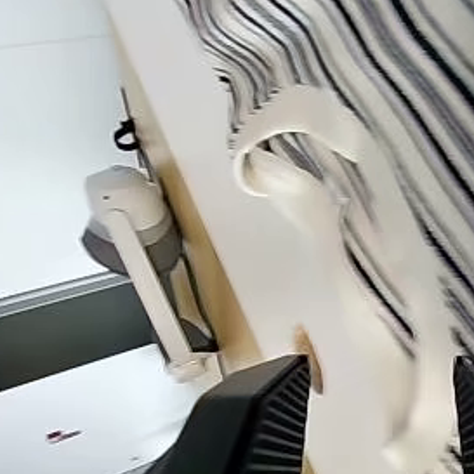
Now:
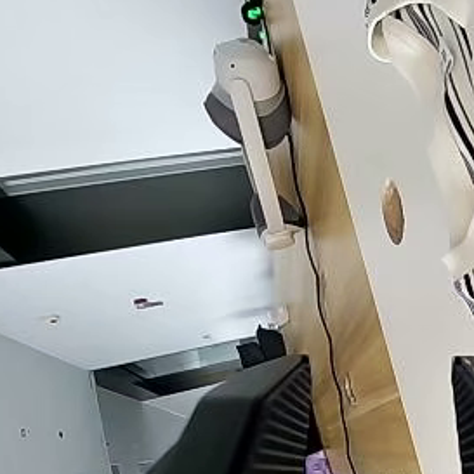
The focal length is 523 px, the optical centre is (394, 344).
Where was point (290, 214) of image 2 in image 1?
[198, 339]
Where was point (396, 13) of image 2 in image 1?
[265, 144]
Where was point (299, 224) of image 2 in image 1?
[209, 349]
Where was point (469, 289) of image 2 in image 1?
out of view
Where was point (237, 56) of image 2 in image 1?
[110, 187]
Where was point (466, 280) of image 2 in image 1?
out of view
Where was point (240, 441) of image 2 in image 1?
on the gripper
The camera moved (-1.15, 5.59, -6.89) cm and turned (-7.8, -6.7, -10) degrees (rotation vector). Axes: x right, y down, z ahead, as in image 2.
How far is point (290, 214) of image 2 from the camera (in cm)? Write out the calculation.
Match in image 1: (198, 339)
Lens distortion: small
Without the rotation = (198, 339) rotated by (7.8, 6.7, 10) degrees = (272, 241)
Parallax in y = 241 - 214 = 27 px
Pixels from centre = 241 - 344 = -103 px
Depth = (focal length * move down - pixels from centre * move ahead) / parallax = (523 * 5.59 - (-103) * (-6.89)) / 27 = (2923.57 - 709.67) / 27 = 2213.9 / 27 = 82.0 cm
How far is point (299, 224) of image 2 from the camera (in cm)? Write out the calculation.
Match in image 1: (209, 349)
Lens distortion: small
Without the rotation = (209, 349) rotated by (7.8, 6.7, 10) degrees = (281, 252)
Parallax in y = 252 - 224 = 28 px
Pixels from centre = 252 - 344 = -92 px
Depth = (focal length * move down - pixels from centre * move ahead) / parallax = (523 * 5.59 - (-92) * (-6.89)) / 28 = (2923.57 - 633.88) / 28 = 2289.69 / 28 = 81.8 cm
